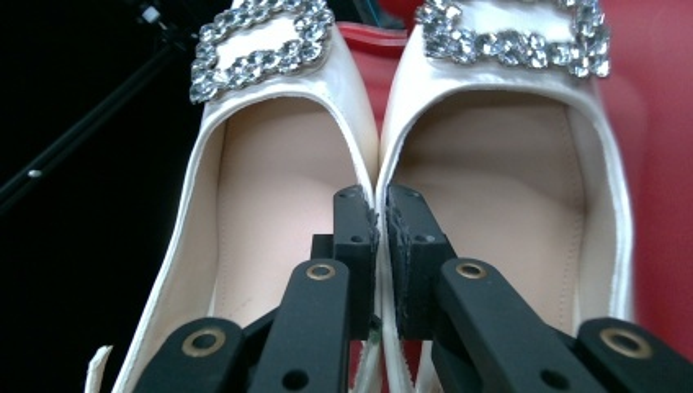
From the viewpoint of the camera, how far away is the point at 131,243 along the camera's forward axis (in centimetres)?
107.2

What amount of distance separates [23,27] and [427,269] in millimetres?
1153

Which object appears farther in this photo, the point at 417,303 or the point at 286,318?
the point at 417,303

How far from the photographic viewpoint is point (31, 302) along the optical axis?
0.902 m

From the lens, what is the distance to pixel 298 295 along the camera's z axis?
65 millimetres

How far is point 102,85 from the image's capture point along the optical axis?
0.972 meters

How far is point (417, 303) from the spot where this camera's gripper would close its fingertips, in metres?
0.037

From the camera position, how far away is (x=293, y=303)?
6.2 centimetres

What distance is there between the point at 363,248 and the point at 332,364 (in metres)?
0.032

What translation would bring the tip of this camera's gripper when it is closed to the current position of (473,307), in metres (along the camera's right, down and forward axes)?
(0.013, 0.012, -0.051)

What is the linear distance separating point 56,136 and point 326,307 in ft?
3.717

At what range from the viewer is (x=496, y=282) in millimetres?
67

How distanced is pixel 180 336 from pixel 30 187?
3.602 feet

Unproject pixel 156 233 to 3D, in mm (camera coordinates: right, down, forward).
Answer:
(-603, 118, 1126)

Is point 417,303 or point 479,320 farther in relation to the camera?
point 417,303

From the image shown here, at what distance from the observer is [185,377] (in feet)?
0.162

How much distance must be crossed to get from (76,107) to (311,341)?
1156mm

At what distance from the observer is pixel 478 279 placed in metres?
0.068

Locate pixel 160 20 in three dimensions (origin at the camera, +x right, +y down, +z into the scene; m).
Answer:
(-0.556, -0.529, 1.063)

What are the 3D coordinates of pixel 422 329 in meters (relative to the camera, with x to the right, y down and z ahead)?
(0.018, 0.031, 0.082)

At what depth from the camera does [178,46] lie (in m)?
1.118

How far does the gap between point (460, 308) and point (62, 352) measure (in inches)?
49.76

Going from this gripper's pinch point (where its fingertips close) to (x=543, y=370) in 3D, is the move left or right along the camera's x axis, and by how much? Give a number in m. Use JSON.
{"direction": "right", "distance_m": 0.019}
